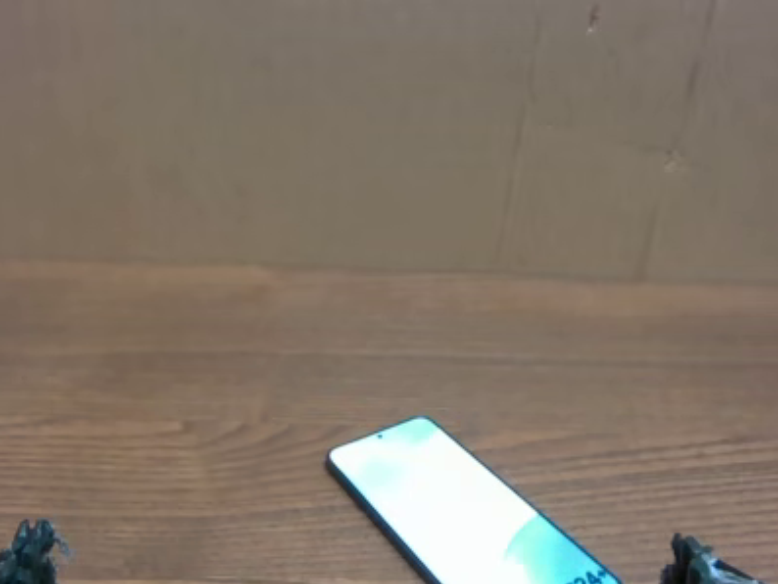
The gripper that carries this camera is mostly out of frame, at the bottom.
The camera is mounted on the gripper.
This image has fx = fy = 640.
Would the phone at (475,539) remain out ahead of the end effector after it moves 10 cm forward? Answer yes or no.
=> yes
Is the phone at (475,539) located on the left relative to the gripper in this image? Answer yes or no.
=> no
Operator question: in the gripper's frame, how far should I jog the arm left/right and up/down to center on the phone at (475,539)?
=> 5.3 cm to the right, then 14.9 cm down
